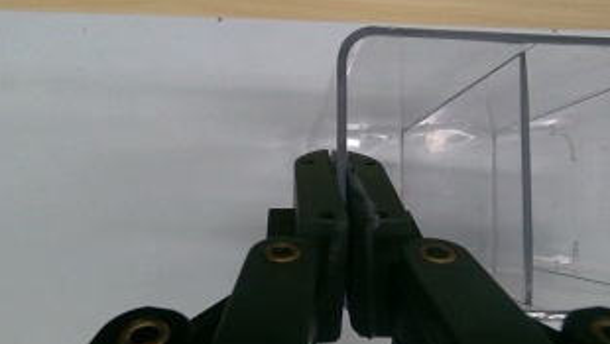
**Question:** How far does the surface at (317, 8) lie from the point of view of this shot?
A. 0.263 m
B. 0.521 m
**Answer:** A

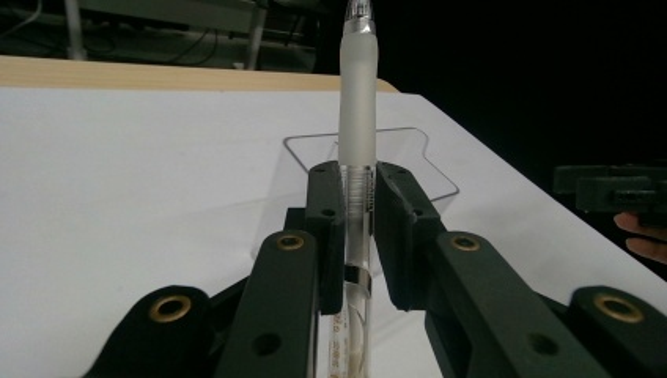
**Question:** How far does the surface at (99, 172) lie from the point of view of this shot?
A. 0.160 m
B. 0.262 m
**Answer:** B

